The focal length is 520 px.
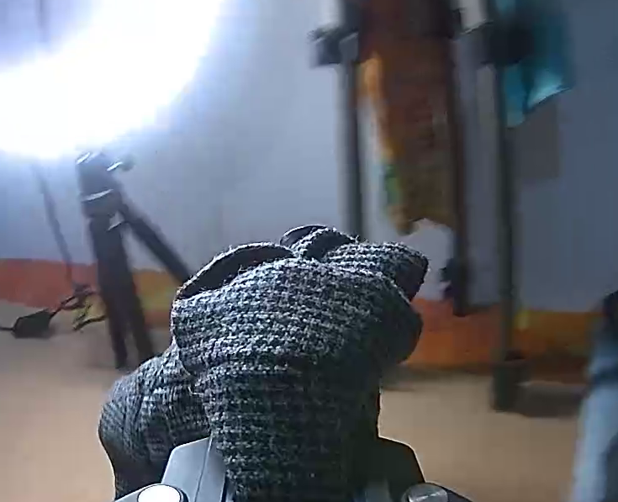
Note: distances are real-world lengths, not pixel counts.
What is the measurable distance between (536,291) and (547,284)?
0.036 ft

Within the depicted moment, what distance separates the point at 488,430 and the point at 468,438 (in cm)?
1.5

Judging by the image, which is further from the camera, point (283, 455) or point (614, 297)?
point (614, 297)

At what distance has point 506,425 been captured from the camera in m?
0.32

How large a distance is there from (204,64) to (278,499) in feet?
1.08

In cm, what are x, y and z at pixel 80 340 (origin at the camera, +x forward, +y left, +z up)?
(47.2, 22.4, -8.7)

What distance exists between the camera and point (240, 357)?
0.301 feet

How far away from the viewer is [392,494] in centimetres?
8.2

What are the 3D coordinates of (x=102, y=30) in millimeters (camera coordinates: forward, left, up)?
(290, 129, 141)

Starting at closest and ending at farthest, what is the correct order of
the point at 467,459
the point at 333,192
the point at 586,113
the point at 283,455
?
the point at 283,455 → the point at 586,113 → the point at 467,459 → the point at 333,192

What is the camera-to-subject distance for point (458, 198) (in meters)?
0.32

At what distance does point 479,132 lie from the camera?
29.5 cm

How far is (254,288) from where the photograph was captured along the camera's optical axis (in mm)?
100

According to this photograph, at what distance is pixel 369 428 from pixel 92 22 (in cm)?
30.5

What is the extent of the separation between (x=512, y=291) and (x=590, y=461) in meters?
0.13

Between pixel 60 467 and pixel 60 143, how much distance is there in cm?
24.7

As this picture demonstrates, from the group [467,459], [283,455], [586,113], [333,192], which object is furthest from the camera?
[333,192]

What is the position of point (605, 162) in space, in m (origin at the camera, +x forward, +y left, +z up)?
(0.286, -0.187, 0.056)

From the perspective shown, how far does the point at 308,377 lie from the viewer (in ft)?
0.29

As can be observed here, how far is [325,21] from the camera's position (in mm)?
213

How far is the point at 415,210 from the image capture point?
0.31m

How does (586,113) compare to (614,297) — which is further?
(614,297)

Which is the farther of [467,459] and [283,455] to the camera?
[467,459]
